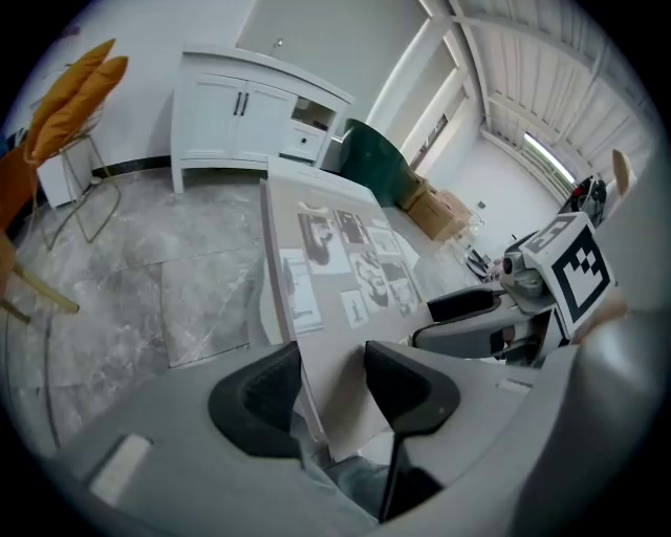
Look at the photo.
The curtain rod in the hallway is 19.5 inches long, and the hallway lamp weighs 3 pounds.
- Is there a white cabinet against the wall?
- Yes, there is.
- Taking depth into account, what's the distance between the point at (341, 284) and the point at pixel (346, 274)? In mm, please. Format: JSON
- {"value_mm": 10}
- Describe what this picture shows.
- A fisheye view from a gripper shows a board or box with printed pictures on it in a room with a grey tiled floor, a white cabinet, orange cushions on a chair and a second device with a black-and-white marker.
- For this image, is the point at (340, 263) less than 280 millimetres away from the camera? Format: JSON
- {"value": true}
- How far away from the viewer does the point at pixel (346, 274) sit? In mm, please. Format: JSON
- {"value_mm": 120}
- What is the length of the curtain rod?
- The curtain rod is 19.5 inches long.
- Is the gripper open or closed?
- The gripper is open.
